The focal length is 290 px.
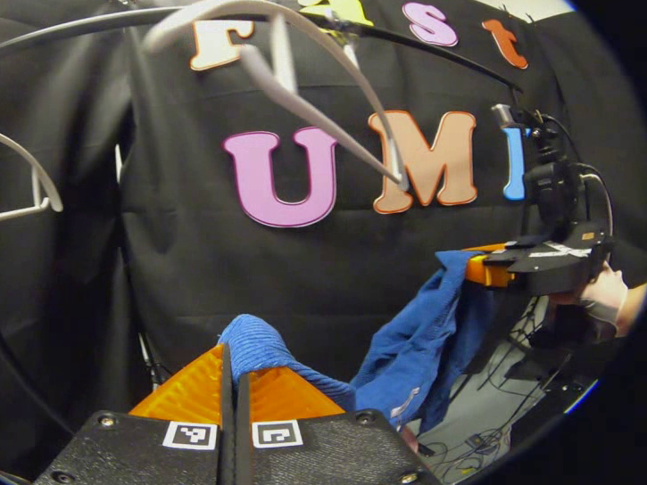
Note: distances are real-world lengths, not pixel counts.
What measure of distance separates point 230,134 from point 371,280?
581 mm

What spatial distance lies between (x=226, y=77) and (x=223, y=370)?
77.7 centimetres

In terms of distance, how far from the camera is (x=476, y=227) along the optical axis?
2.583 ft

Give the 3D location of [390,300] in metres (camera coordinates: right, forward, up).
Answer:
(0.198, 0.790, -0.187)

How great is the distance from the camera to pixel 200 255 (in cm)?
70.6

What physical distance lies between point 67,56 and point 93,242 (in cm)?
56.3

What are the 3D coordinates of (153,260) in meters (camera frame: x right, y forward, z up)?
(-0.459, 0.683, -0.067)

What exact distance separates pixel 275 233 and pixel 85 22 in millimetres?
653

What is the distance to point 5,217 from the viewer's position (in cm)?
14.0

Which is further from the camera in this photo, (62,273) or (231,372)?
(62,273)

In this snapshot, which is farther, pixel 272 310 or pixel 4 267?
pixel 272 310

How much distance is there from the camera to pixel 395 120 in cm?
65.4

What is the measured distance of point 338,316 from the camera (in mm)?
781

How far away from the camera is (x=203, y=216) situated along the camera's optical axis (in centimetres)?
69.9

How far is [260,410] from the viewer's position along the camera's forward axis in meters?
0.086

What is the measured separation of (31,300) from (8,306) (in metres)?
0.063

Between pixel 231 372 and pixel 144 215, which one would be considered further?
pixel 144 215

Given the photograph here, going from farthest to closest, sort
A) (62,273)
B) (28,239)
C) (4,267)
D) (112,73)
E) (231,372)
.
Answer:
(112,73), (62,273), (28,239), (4,267), (231,372)

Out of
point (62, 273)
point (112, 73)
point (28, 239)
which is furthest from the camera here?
point (112, 73)

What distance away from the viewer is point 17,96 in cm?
22.5

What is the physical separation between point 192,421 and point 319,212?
2.197 feet

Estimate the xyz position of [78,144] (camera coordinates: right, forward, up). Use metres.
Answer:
(-0.541, 0.433, 0.251)

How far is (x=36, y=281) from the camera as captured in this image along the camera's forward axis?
0.342 metres
